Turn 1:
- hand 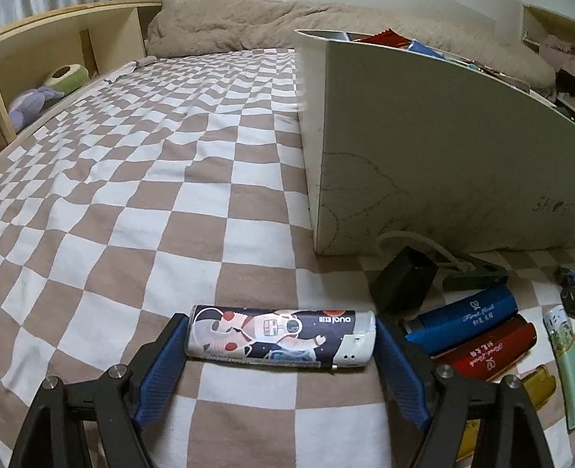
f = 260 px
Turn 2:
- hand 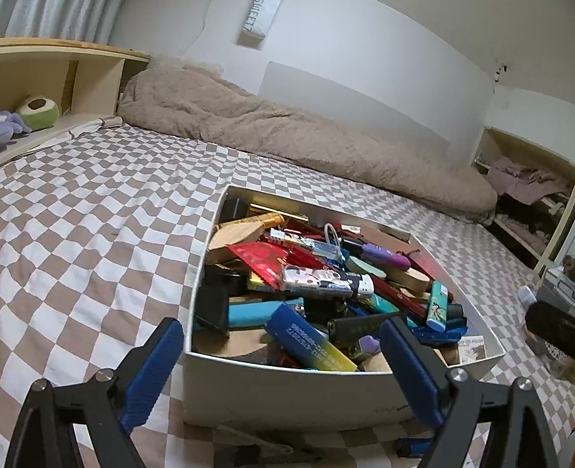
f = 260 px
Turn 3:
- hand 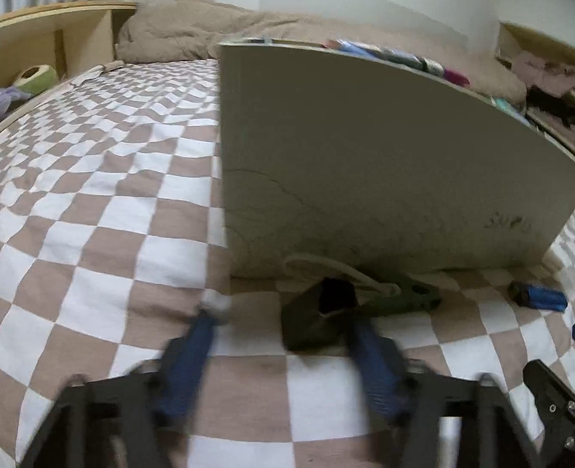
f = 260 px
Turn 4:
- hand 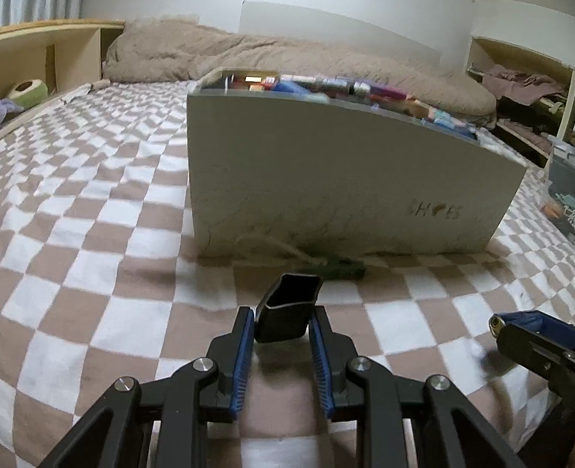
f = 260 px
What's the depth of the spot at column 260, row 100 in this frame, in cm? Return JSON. {"estimate_cm": 12}
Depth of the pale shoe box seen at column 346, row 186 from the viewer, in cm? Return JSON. {"estimate_cm": 16}
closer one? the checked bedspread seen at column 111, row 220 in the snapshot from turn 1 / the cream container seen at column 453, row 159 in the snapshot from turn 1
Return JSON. {"estimate": "cream container"}
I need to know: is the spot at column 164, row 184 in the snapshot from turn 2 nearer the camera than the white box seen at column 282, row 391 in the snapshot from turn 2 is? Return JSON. {"estimate": false}
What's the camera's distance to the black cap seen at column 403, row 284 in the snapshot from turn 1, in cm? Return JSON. {"estimate_cm": 11}
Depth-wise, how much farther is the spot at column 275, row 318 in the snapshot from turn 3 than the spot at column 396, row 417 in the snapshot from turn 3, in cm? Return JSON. {"estimate_cm": 6}
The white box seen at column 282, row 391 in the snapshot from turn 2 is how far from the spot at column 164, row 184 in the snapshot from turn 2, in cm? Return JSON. {"estimate_cm": 51}
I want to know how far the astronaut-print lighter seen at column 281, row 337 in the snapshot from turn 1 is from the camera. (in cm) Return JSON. {"estimate_cm": 10}
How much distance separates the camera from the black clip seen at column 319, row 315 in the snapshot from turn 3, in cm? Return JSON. {"estimate_cm": 10}
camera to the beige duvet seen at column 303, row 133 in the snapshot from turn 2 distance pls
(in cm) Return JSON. {"estimate_cm": 102}
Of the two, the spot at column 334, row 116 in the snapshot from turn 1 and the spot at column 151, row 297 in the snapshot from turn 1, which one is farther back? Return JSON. {"estimate": "spot at column 151, row 297 in the snapshot from turn 1"}
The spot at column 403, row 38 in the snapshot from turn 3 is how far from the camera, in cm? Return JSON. {"estimate_cm": 79}
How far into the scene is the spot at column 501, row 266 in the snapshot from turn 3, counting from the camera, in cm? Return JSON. {"estimate_cm": 17}
